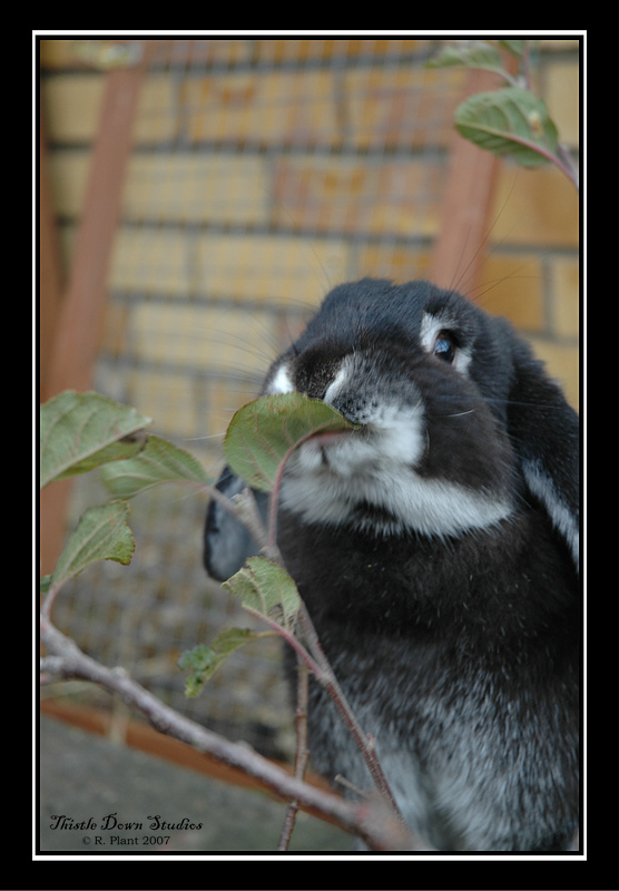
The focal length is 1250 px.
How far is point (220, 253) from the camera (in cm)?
125.9
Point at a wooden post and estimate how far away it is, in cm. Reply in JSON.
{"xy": [89, 276], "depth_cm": 124.7}
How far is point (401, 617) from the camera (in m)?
0.710
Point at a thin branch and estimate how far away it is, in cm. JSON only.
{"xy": [222, 746], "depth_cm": 57.9}
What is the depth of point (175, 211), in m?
1.279
